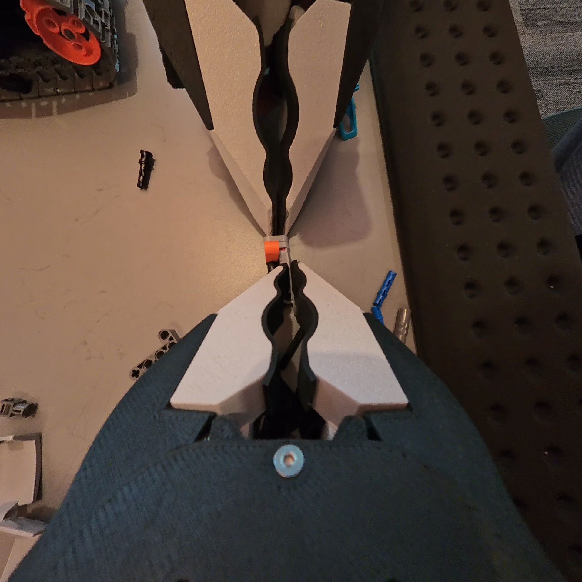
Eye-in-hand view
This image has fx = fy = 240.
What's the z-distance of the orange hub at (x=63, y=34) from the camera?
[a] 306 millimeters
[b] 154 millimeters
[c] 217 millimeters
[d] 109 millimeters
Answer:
[b]
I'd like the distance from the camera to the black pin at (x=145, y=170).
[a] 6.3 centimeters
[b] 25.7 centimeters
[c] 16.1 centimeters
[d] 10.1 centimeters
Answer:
[c]
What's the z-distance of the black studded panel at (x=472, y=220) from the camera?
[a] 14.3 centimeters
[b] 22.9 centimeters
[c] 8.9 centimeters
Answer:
[a]
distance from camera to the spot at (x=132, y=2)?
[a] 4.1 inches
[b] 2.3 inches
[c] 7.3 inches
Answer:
[c]
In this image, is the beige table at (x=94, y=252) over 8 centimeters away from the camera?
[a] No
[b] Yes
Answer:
[b]
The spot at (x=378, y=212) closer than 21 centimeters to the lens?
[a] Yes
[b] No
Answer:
[a]
